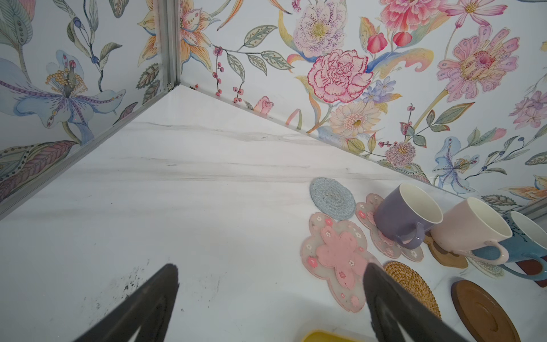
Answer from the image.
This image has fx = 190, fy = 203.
Am I, at my fingertips, closer than 20 cm to the purple cup at (407, 214)? Format: JSON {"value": false}
Closer to the TCP: the translucent pink flower coaster at (337, 258) or the grey woven round coaster at (333, 198)? Format: JSON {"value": "translucent pink flower coaster"}
